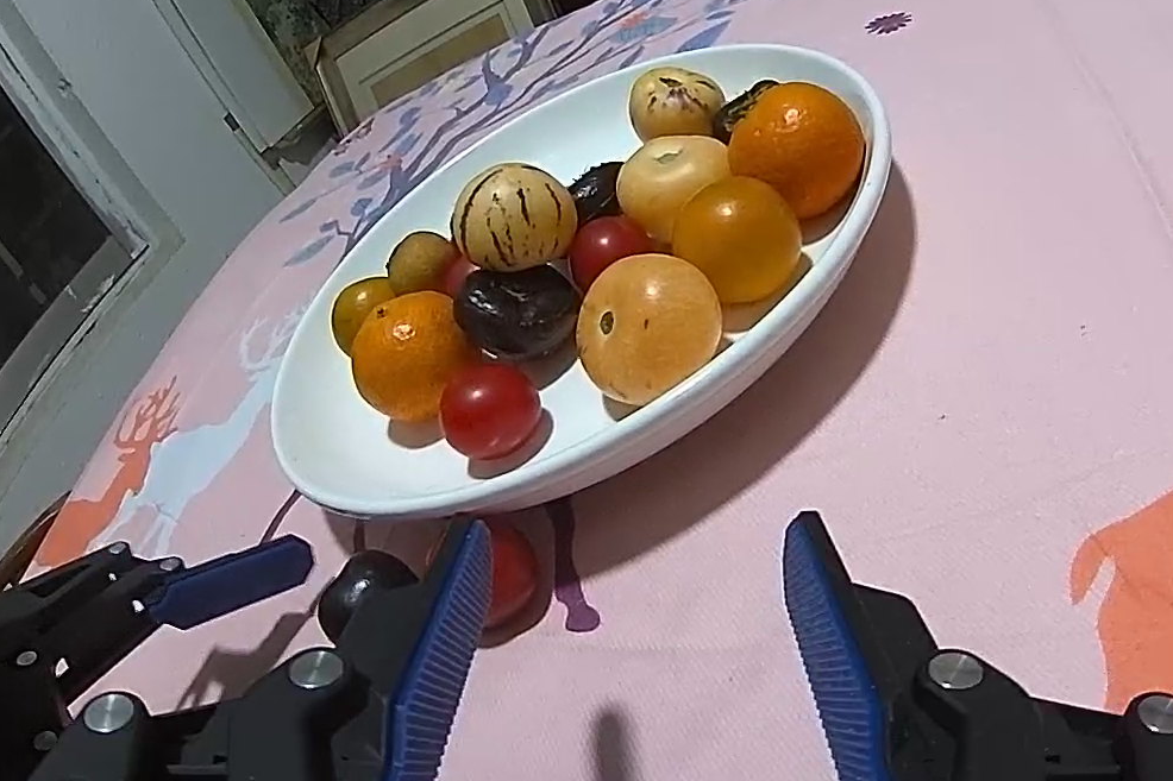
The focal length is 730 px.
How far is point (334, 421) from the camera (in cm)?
27.0
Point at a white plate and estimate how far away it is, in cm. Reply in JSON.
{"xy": [334, 445], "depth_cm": 25.6}
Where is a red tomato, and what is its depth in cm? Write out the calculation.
Pixel: (591, 240)
Endpoints: (570, 267), (639, 226)
Span in pixels = √((639 - 570)² + (267 - 226)²) = 80 px
Real span ≈ 2.7 cm
Distance from the camera = focal length × real span / span in pixels = 730 × 2.7 / 80 = 24.6 cm
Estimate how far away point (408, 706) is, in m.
0.07
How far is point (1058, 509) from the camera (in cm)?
13.6
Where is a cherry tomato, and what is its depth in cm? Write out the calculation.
Pixel: (493, 407)
Endpoints: (439, 410), (540, 410)
Span in pixels = 540 - 439 = 101 px
Real span ≈ 3.1 cm
Distance from the camera = focal length × real span / span in pixels = 730 × 3.1 / 101 = 22.4 cm
